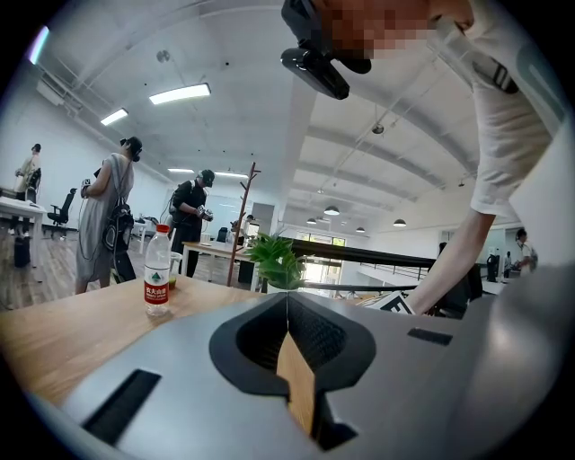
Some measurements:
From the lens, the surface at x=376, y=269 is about 249.8 in away.
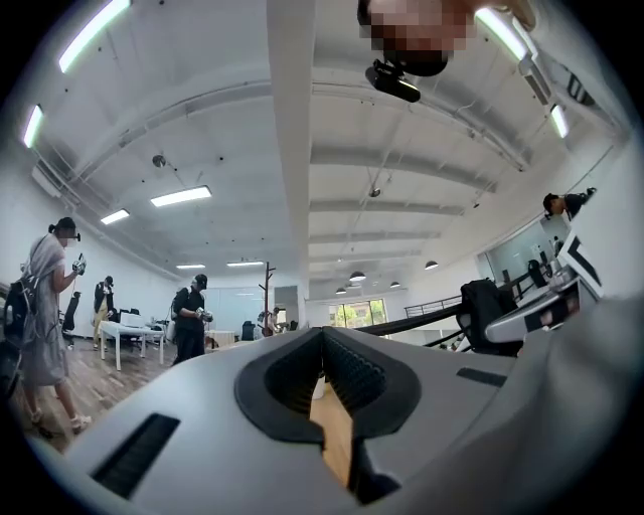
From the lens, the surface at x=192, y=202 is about 119.6 in away.
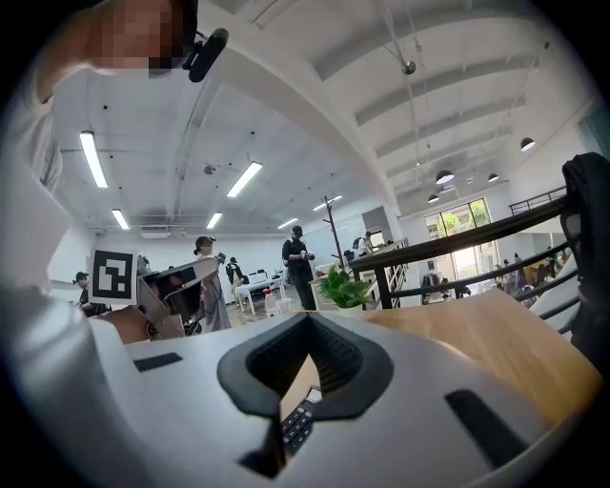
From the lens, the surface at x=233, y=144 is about 100.0 in away.
